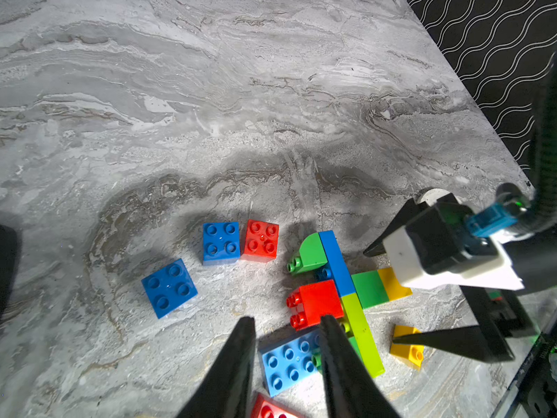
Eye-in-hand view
Input: What's the red square seen at column 261, row 241's width in centimeters? No need to be exact. Answer in a sentence.
Output: To grasp the red square seen at column 261, row 241, the gripper must open about 3 centimetres.
